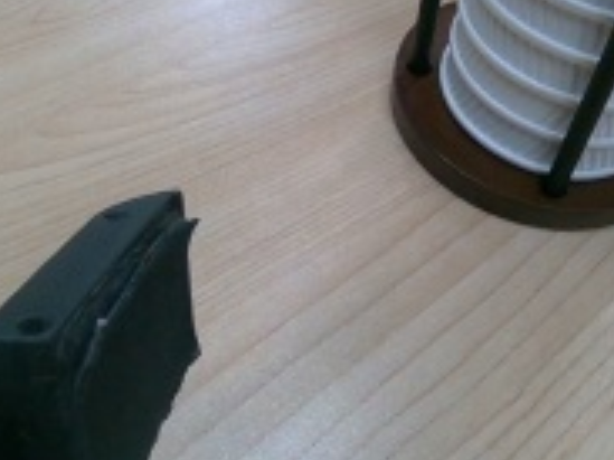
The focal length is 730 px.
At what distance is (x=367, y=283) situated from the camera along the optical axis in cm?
21.2

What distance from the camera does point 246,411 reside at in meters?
0.189

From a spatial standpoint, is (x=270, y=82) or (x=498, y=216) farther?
(x=270, y=82)

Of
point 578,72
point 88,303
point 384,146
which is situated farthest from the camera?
point 384,146

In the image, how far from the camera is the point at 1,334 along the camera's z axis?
6.8cm

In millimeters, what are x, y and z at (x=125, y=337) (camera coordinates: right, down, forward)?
(-19, 11, 78)

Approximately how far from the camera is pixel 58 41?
0.263 metres

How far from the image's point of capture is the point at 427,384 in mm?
195

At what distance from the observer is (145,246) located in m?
0.086

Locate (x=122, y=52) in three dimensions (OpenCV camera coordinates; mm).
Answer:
(-65, -64, 262)

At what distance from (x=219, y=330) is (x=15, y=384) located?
0.134 meters

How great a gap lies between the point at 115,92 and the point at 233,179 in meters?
0.055

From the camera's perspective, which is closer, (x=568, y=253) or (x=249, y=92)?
(x=568, y=253)

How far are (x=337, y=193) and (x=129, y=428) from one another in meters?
0.157

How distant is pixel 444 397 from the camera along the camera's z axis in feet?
0.632

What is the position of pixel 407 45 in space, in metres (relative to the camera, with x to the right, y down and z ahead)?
(0.036, -0.066, 0.254)

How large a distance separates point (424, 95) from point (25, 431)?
19.6 cm

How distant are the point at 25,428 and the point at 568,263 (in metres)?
0.185

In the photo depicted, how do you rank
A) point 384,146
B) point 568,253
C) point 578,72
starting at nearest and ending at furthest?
point 578,72 < point 568,253 < point 384,146

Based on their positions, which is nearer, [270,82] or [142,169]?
[142,169]

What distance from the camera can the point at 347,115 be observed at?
25.1 cm

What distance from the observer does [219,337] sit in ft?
0.657
